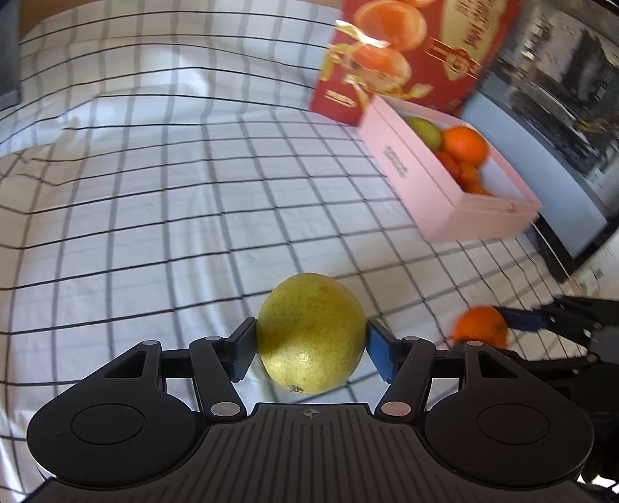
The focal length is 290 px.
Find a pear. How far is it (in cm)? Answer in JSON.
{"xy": [311, 333], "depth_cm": 12.1}
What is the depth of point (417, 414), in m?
0.06
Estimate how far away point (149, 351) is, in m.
0.08
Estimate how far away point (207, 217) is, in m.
0.22
